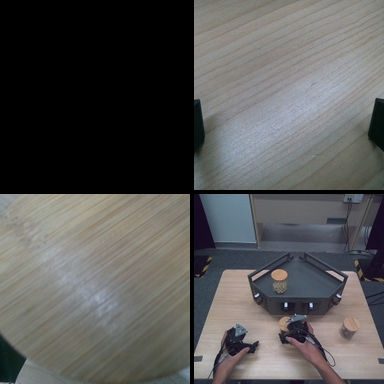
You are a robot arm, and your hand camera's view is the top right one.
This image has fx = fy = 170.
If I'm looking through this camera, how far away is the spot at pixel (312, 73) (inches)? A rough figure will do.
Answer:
Roughly 4 inches
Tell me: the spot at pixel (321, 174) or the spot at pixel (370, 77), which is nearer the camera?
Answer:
The spot at pixel (321, 174)
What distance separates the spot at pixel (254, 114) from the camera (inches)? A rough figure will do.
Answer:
Roughly 4 inches
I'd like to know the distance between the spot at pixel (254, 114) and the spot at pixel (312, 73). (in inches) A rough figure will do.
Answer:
Roughly 2 inches
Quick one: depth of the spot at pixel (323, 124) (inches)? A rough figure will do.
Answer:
Roughly 4 inches
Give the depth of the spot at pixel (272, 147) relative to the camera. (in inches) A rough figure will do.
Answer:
Roughly 3 inches
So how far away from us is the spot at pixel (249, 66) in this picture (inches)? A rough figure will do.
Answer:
Roughly 4 inches
